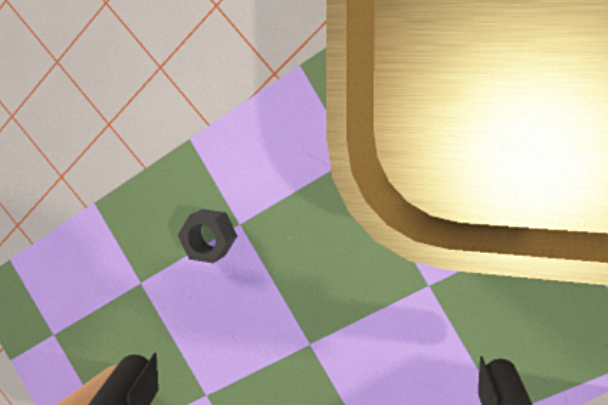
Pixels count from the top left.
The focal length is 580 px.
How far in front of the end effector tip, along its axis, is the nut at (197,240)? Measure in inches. 1.9 inches in the pointing direction.
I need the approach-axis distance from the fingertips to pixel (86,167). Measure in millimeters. Roughly 65 millimeters.
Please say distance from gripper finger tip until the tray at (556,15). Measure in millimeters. I estimate 121 millimeters.
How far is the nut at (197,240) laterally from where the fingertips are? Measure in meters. That's 0.045 meters to the left.
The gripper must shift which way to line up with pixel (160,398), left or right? Left, I think.
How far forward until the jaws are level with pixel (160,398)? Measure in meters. Pixel (160,398) is 0.053 meters ahead.
